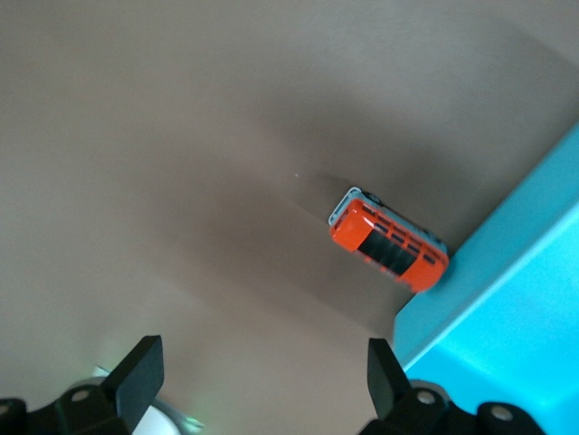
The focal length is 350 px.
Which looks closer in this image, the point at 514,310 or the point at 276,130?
the point at 276,130

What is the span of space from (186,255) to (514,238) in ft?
1.15

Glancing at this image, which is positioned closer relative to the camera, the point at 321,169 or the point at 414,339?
the point at 414,339

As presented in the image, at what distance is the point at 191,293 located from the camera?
463 millimetres

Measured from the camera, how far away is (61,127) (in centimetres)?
40.7

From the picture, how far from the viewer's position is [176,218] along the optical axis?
423mm

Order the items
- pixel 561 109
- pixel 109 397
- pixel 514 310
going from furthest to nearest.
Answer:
pixel 514 310 → pixel 561 109 → pixel 109 397

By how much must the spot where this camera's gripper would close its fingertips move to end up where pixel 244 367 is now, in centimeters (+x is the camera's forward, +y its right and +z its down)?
(33.1, -5.6, 15.1)

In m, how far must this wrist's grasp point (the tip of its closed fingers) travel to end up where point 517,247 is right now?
0.22

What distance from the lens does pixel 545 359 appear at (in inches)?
15.62

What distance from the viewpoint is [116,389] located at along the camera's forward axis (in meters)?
0.11

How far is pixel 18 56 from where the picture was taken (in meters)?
0.38

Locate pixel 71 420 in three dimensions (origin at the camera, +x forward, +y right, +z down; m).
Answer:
(0.096, -0.061, 0.056)

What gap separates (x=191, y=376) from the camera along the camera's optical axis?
526mm

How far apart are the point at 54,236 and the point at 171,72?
291 mm

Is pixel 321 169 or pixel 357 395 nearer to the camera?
pixel 321 169

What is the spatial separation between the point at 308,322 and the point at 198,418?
0.28 meters

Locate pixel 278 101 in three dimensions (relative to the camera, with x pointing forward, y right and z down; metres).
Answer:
(0.346, -0.013, -0.117)

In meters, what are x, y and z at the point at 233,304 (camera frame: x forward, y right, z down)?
(0.455, -0.075, 0.110)

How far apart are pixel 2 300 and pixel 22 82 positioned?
357mm

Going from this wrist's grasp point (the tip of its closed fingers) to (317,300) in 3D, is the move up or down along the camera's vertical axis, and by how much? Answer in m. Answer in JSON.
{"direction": "down", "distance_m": 0.039}

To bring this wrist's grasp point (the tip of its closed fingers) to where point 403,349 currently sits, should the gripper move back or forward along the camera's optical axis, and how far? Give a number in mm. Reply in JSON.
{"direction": "forward", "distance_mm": 173}

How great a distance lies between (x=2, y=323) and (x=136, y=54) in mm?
511

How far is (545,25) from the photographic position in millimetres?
282

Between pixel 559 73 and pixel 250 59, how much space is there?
0.27 m

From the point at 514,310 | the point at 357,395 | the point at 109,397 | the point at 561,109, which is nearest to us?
the point at 109,397

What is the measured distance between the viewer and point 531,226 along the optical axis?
0.886 ft
